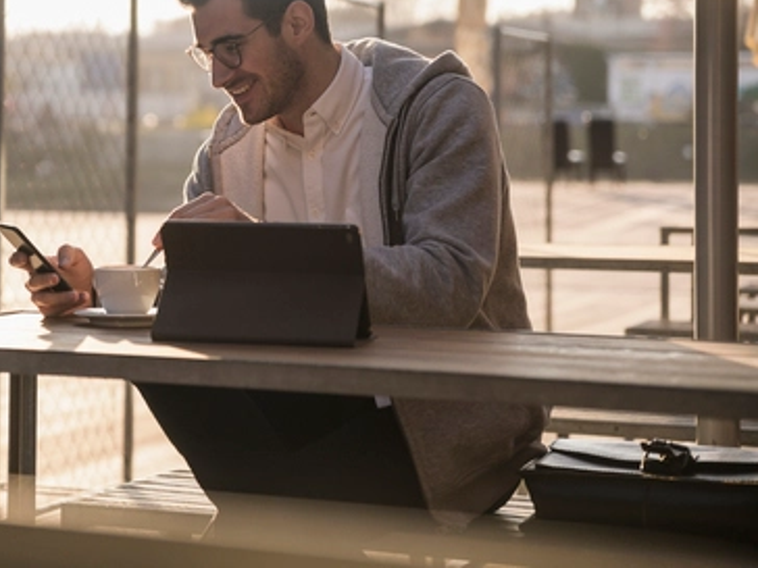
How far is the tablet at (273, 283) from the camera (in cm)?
279.0
